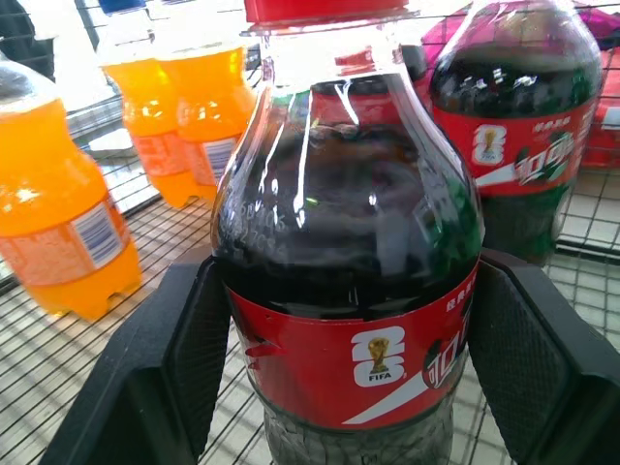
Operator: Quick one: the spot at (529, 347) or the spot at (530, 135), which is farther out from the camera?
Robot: the spot at (530, 135)
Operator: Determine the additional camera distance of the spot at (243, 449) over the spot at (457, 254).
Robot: 0.088 metres
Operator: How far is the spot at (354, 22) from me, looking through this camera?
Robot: 0.062 metres
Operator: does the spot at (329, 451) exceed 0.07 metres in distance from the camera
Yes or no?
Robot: yes
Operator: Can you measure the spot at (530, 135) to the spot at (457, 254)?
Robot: 0.099 metres
